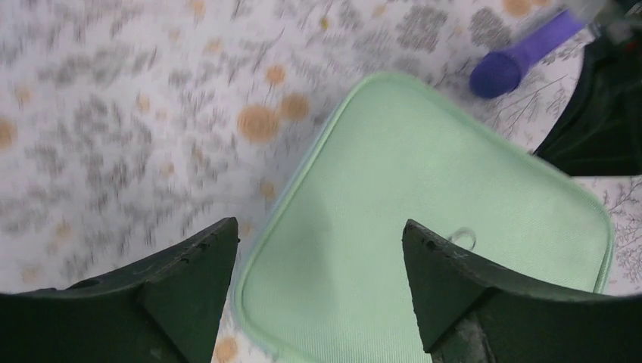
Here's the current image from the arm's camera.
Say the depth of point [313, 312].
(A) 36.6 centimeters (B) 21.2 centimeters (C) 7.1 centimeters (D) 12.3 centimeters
(B) 21.2 centimeters
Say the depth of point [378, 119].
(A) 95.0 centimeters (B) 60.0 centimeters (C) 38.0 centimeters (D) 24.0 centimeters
(D) 24.0 centimeters
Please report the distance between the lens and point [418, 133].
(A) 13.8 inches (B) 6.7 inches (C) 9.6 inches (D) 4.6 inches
(C) 9.6 inches
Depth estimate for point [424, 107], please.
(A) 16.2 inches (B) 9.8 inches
(B) 9.8 inches
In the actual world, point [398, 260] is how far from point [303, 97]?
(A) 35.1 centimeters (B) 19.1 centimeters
(B) 19.1 centimeters
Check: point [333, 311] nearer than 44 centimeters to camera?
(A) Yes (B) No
(A) Yes
